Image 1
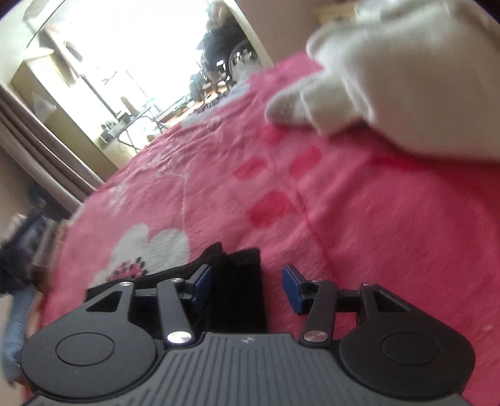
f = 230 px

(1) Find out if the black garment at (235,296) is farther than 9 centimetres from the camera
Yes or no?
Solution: yes
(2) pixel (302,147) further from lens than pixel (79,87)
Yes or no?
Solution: no
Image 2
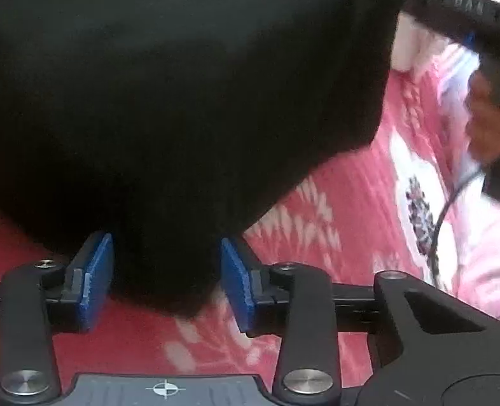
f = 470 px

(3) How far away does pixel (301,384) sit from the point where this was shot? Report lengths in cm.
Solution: That's 7.2 centimetres.
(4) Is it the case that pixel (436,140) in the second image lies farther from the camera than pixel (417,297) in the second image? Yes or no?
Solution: yes
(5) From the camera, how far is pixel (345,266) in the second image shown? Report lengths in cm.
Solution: Roughly 35.9 centimetres.
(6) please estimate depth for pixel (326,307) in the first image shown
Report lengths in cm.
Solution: Somewhere near 7.4 centimetres.
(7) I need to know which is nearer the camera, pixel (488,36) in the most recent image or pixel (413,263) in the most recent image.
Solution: Pixel (488,36) in the most recent image is the nearer one.
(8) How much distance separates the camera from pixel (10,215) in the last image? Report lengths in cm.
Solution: The camera is 15.0 centimetres from pixel (10,215) in the last image.
